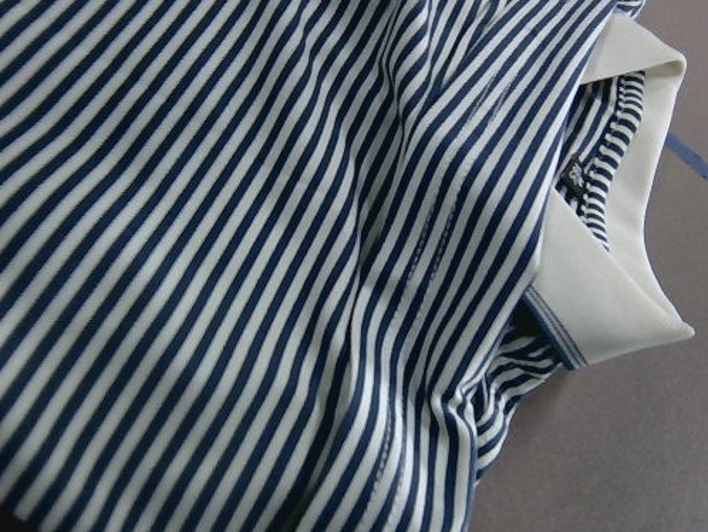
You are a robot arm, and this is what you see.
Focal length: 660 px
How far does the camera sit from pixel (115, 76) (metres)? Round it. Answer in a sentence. From the lens, pixel (115, 76) is about 0.19 metres away.
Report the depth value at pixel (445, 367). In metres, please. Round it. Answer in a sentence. Relative to the camera, pixel (445, 367) sits at a depth of 0.19 metres.
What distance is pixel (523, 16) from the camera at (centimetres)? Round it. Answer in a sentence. The z-distance from the camera to pixel (523, 16) is 28 centimetres.
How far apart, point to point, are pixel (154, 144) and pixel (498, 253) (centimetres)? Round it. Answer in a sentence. Measured in 3D, the distance from pixel (154, 144) to pixel (498, 253) is 11 centimetres.
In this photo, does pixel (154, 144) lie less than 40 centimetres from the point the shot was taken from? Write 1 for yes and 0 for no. 1
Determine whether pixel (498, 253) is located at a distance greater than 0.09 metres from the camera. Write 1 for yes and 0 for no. 1
